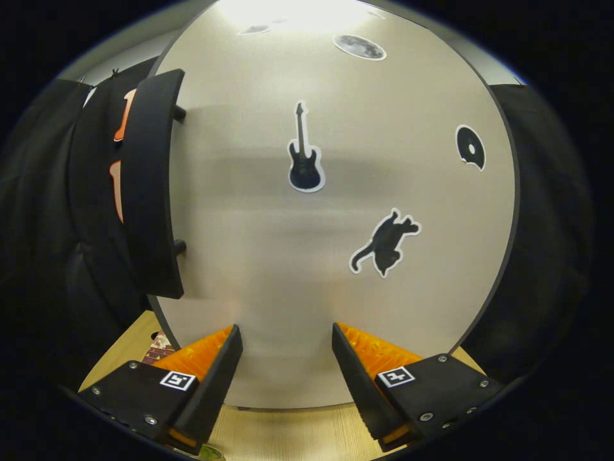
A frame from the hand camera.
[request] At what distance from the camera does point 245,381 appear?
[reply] 6.8 inches
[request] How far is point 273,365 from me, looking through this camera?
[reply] 6.6 inches
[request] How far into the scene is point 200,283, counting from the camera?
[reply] 5.3 inches
